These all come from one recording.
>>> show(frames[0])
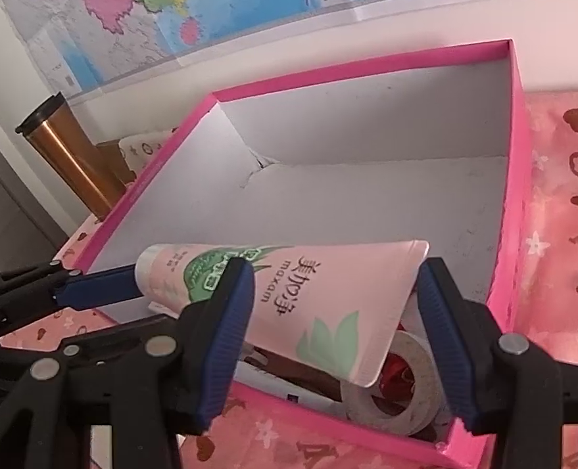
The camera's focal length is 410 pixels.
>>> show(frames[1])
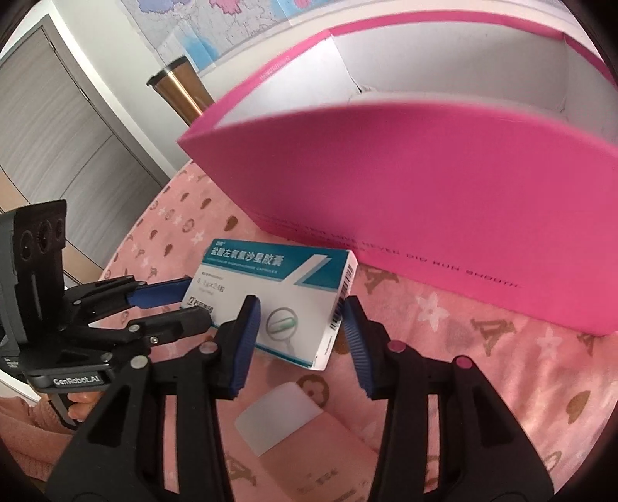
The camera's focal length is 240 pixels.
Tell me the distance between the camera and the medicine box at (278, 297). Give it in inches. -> 5.1 in.
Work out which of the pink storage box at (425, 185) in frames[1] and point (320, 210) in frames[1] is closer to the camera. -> The pink storage box at (425, 185) in frames[1].
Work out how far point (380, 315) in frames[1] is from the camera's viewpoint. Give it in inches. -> 4.8 in.
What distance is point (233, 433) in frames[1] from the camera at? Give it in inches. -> 4.3 in.
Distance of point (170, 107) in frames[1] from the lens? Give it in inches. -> 27.3 in.
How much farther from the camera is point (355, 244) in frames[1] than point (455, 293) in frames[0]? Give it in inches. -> 1.1 in.
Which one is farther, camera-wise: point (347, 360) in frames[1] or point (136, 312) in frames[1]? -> Point (136, 312) in frames[1].
